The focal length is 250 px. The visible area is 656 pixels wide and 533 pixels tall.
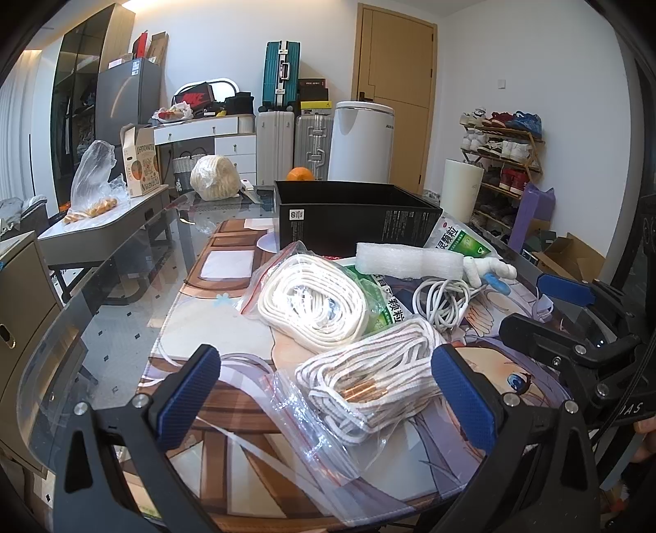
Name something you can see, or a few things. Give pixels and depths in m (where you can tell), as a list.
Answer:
- side table (112, 215)
- small plush toy (487, 270): 0.206 m
- white cable (443, 299)
- glass table (103, 312)
- bagged flat white cord coil (315, 303)
- open black box (352, 217): 0.224 m

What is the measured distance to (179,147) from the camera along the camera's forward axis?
6.173ft

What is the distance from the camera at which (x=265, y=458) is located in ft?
0.33

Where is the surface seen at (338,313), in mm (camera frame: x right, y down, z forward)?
(7, 27, 165)

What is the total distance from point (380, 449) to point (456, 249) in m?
0.20

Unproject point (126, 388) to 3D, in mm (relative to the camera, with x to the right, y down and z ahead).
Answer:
(-135, 78, 116)

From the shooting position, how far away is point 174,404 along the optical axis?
0.06 m

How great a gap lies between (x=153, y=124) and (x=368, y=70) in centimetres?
205.3

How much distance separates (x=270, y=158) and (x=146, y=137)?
108.5 centimetres

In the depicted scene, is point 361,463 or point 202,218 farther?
point 202,218

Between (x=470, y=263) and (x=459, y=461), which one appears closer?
(x=459, y=461)

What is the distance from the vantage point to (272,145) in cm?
176.2

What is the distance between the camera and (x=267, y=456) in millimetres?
101

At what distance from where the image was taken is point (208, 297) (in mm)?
210

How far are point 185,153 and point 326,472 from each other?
253.2 centimetres

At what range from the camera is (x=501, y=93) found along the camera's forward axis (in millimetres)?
1240

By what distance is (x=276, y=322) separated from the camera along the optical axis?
6.83 inches

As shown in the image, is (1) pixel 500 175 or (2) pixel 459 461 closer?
(2) pixel 459 461
